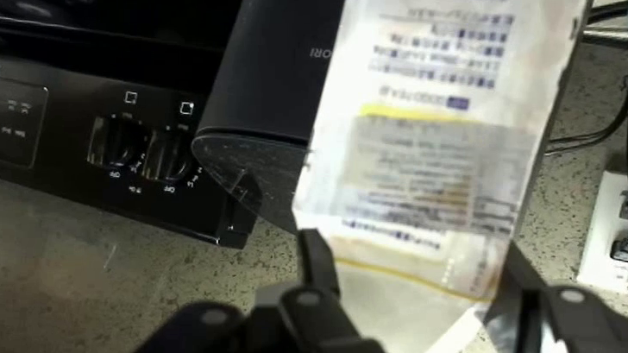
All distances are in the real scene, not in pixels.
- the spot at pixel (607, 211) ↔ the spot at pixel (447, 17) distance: 0.51 metres
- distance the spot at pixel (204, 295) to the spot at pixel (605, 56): 0.48 metres
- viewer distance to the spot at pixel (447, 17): 0.16 metres
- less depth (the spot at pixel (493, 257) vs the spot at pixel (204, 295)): The spot at pixel (493, 257)
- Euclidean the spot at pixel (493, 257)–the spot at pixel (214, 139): 0.33 metres
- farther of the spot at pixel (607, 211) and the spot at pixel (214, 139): The spot at pixel (607, 211)
